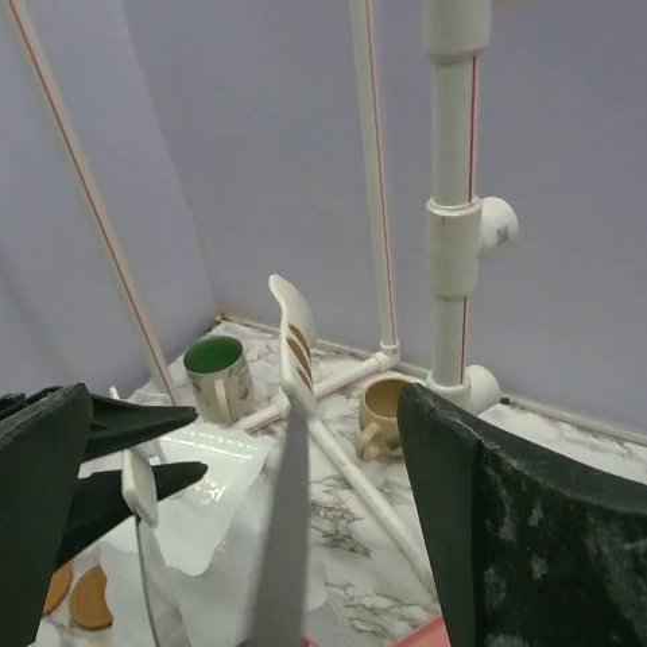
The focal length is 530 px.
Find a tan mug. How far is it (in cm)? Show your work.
Location: (379, 441)
Opposite edges: (378, 456), (384, 379)
Size in pixels = √((384 - 378)² + (456 - 379)²) = 77 px
Physical size ≈ 11.2 cm
Distance from the camera = focal length · physical size / size in pixels = 530 · 11.2 / 77 = 77.1 cm
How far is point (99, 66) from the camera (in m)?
0.865
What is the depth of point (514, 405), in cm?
80.6
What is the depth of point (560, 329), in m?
0.723
